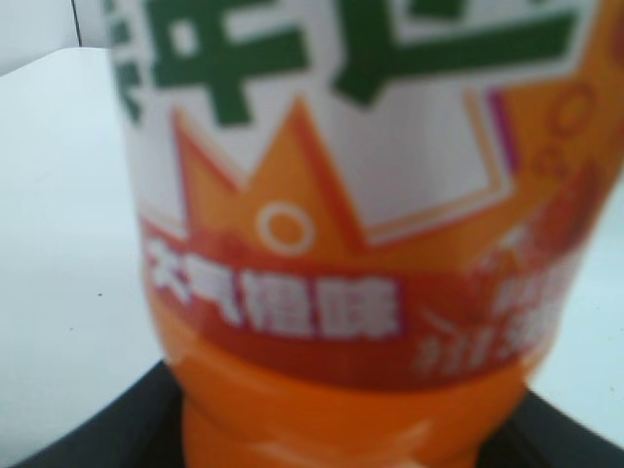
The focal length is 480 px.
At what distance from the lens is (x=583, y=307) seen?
20.9 cm

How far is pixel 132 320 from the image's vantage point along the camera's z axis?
186mm

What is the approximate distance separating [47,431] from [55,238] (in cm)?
10.6

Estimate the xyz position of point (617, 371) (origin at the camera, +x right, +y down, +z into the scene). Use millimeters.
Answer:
(113, 57, 178)

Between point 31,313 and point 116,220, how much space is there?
0.219 ft

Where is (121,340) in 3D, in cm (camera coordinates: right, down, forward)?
(-7.0, 4.5, 17.8)

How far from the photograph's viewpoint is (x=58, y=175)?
0.277 metres

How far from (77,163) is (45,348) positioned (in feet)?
0.492

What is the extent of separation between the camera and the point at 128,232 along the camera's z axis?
0.234 m

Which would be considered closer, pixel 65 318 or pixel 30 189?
pixel 65 318

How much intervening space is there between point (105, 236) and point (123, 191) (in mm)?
43

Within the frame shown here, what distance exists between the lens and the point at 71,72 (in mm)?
435

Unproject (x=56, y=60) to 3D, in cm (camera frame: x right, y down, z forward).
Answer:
(-24.6, -15.1, 46.5)

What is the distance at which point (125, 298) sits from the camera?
0.644 ft

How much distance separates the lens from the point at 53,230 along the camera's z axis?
23.2cm

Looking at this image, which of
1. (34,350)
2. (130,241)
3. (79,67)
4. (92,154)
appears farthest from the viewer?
(79,67)

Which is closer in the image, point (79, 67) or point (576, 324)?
point (576, 324)

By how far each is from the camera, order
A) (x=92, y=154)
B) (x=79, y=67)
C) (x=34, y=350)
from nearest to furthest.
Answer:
(x=34, y=350)
(x=92, y=154)
(x=79, y=67)

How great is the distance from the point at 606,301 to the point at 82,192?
0.264 meters

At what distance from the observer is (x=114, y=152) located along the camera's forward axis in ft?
1.006

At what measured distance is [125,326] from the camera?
0.184m

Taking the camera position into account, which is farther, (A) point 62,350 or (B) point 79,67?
(B) point 79,67
